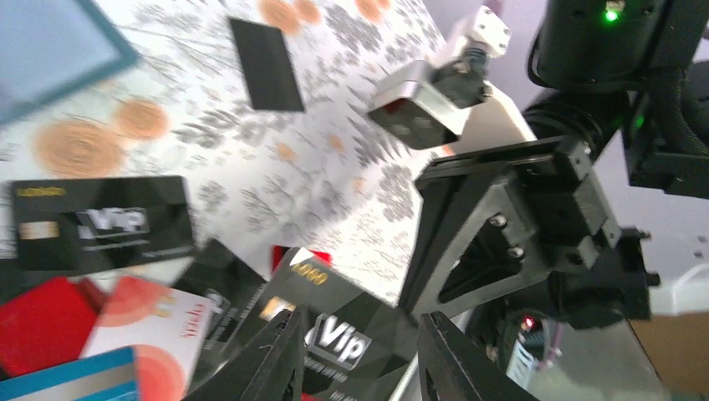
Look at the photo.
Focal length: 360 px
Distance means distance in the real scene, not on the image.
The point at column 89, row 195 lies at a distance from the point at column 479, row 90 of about twenty-one centimetres.
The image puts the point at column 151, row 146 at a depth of twenty-three centimetres.
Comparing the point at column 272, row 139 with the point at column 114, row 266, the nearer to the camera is the point at column 114, row 266.
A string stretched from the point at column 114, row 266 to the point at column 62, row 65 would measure eleven centimetres.
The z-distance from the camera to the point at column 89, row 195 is twenty centimetres.
